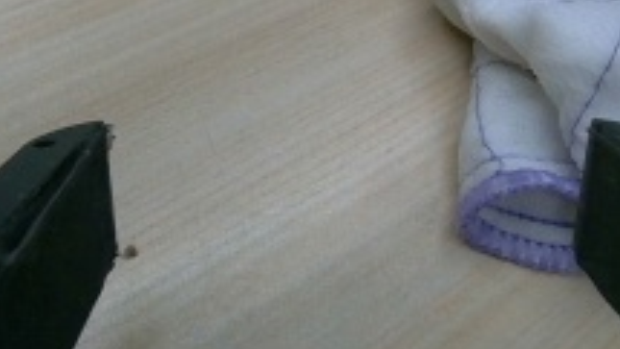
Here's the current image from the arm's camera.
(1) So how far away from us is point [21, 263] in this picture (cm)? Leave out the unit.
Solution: 7
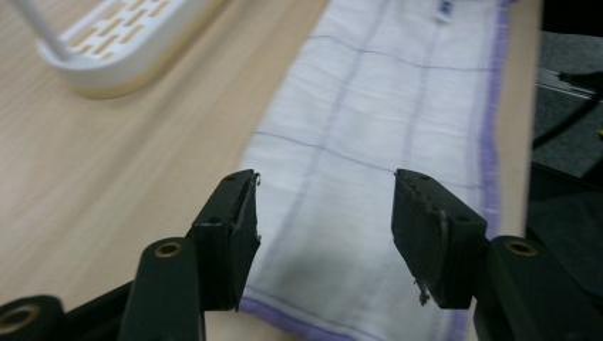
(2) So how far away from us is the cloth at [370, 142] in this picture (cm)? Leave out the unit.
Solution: 18
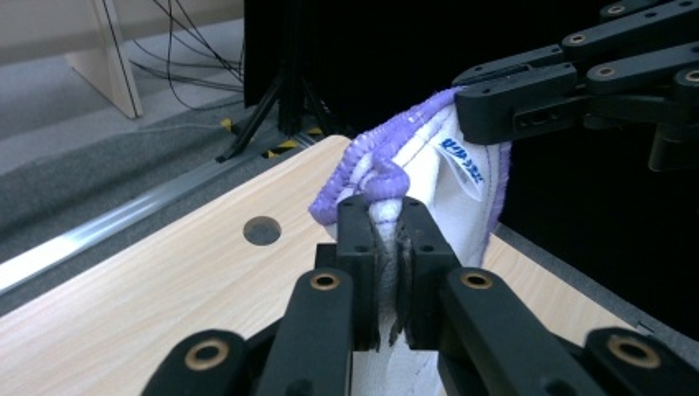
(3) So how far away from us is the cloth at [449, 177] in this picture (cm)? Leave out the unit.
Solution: 11
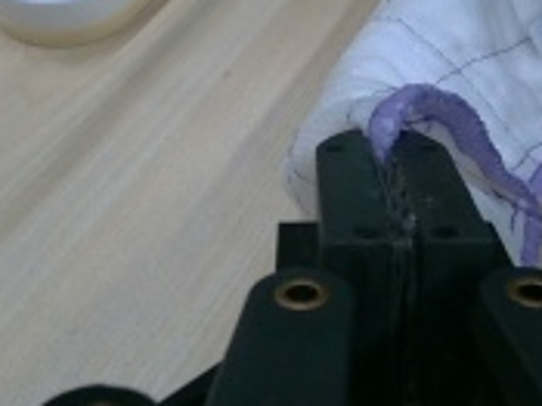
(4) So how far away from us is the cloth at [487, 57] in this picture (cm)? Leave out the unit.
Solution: 19
